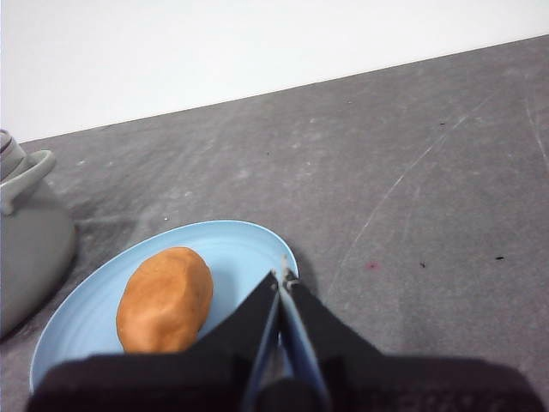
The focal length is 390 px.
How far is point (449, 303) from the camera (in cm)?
25.9
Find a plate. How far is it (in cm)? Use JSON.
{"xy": [241, 251], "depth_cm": 35.1}
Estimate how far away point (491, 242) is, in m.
0.294
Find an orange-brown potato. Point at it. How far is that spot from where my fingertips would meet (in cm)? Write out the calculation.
Where the fingertips would meet: at (281, 279), depth ≈ 13.4 cm
Orange-brown potato: at (166, 298), depth ≈ 24.9 cm
Forward = object depth − fingertip depth = 24.9 − 13.4 = 11.5 cm
Right of the fingertips ≈ -7.3 cm
Down from the fingertips ≈ 3.4 cm
Straight-line distance = √(forward² + right² + down²) = √(11.5² + (-7.3)² + 3.4²) = 14.0 cm
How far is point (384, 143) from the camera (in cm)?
46.8
